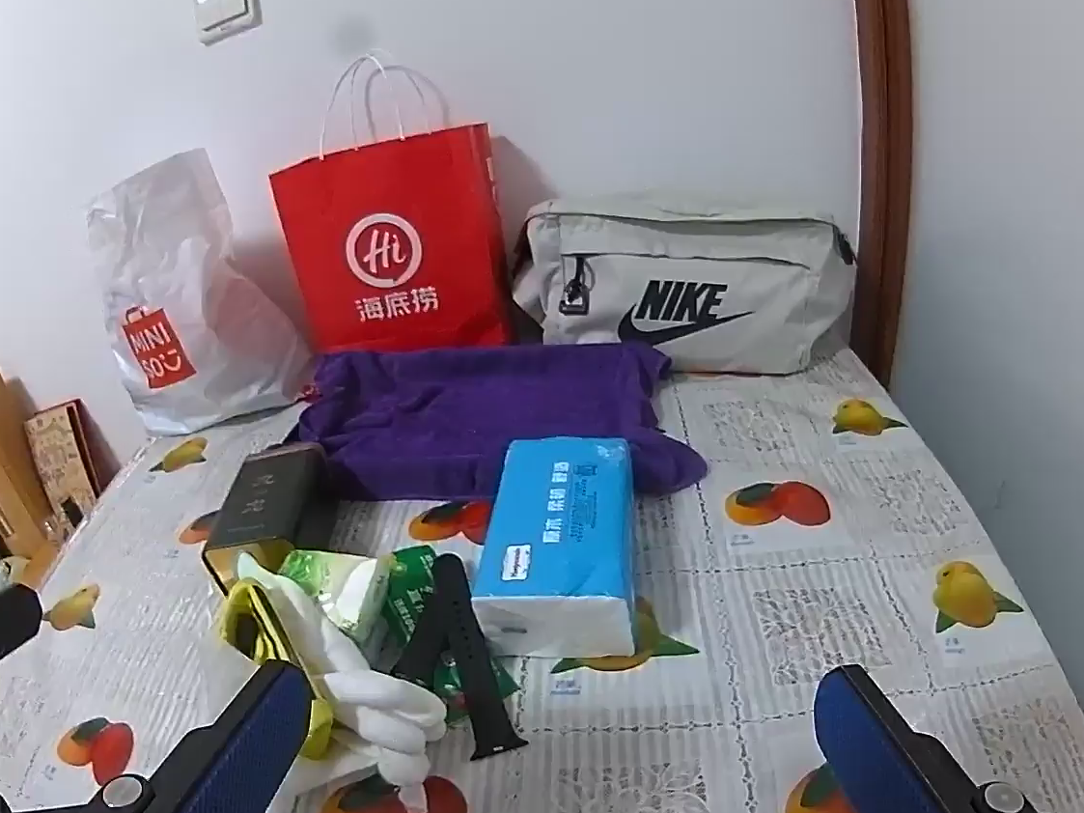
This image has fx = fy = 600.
<question>In this image, is the blue tissue pack seen at column 553, row 590 narrower than 16 centimetres?
A: Yes B: No</question>
<answer>A</answer>
<question>Is the purple cloth seen at column 419, row 425 farther from the camera than the blue tissue pack seen at column 553, row 590, or is it the other way around?
A: the blue tissue pack B: the purple cloth</question>
<answer>B</answer>
